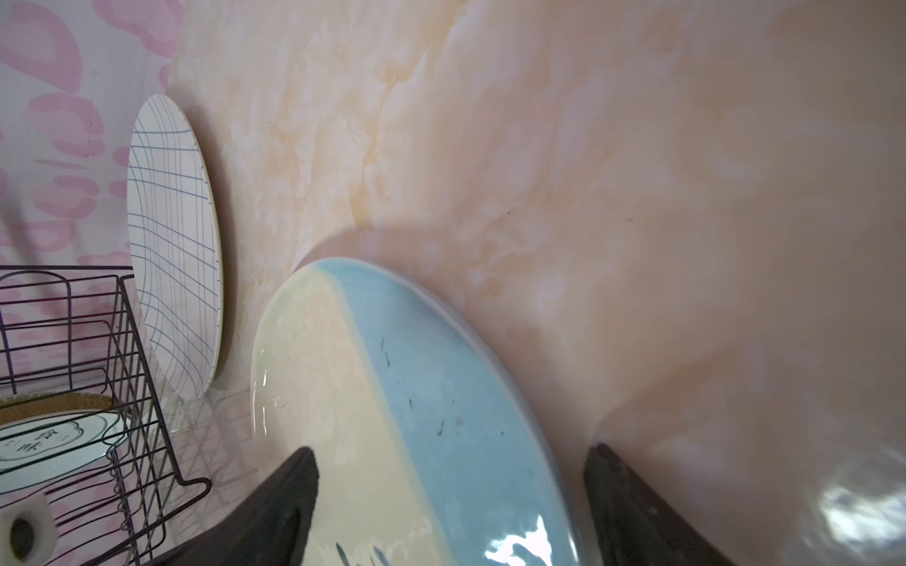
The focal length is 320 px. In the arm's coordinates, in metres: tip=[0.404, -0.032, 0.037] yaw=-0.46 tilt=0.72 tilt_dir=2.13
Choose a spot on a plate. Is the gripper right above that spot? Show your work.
Plate: pixel (174, 234)
Going straight down, the gripper lands at: (484, 430)
Offset right in the picture ~ -0.330 m
Offset up in the picture ~ 0.071 m
Picture right, in the arm's axes = (cos(yaw), sin(yaw)) = (cos(-0.46), sin(-0.46)) = (0.896, -0.444)
Picture up, in the arm's axes = (-sin(yaw), cos(yaw)) = (0.444, 0.896)
Move = offset right * picture right + offset up * picture up = -0.330 * (0.896, -0.444) + 0.071 * (0.444, 0.896) = (-0.264, 0.210) m
Target = tip + move = (0.404, -0.032) + (-0.264, 0.210) = (0.140, 0.178) m
Distance to move = sqrt((-0.264)**2 + 0.210**2) = 0.337 m
Lined up (within 0.02 m)? 0.337 >= 0.02, so no
